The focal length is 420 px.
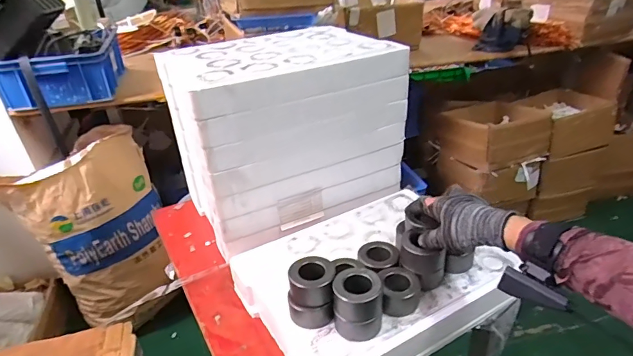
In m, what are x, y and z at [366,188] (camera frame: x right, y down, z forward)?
(0.099, 0.021, 0.810)

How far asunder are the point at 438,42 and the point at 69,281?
5.454 feet

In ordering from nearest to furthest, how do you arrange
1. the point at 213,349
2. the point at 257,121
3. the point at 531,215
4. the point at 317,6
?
the point at 213,349 → the point at 257,121 → the point at 317,6 → the point at 531,215

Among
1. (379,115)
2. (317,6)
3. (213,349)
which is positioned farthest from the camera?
(317,6)

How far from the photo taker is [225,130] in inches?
24.90

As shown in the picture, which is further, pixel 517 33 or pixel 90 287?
pixel 517 33

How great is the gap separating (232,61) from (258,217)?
0.262m

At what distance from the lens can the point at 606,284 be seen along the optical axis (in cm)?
38.1

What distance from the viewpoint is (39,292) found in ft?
4.501

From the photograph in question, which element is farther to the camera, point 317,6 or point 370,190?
point 317,6

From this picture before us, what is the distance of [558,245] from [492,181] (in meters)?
1.260

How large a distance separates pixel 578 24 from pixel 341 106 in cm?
128.7

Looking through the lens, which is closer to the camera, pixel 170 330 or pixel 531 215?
pixel 170 330

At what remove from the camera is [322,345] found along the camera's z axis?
0.515m

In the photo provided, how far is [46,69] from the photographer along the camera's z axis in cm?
120.1

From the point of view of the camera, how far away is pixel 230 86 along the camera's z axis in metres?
0.611

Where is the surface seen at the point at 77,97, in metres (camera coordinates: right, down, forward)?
(-0.707, -0.237, 1.261)

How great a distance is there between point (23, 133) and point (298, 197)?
41.99 inches

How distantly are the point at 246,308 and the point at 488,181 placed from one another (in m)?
1.227

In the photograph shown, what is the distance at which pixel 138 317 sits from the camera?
142.6 cm

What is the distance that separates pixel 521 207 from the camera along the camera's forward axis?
1.770m

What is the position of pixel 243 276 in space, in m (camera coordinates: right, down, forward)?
(-0.113, 0.154, 0.645)

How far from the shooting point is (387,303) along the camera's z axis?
1.764 feet
